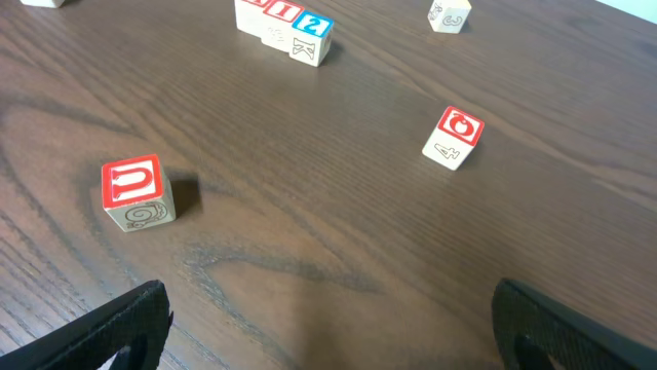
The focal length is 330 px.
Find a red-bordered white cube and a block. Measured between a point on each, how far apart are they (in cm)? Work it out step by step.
Red-bordered white cube: at (279, 29), depth ≈ 28.9 cm
Block: at (138, 196), depth ≈ 17.8 cm
Offset in the image plane ≈ 15.4 cm
Depth offset = 28.9 − 17.8 = 11.1 cm
Straight-line distance = √(offset in the image plane² + depth offset²) = √(15.4² + 11.1²) = 19.0 cm
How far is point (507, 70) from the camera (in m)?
0.337
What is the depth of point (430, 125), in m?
0.278
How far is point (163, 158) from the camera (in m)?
0.227
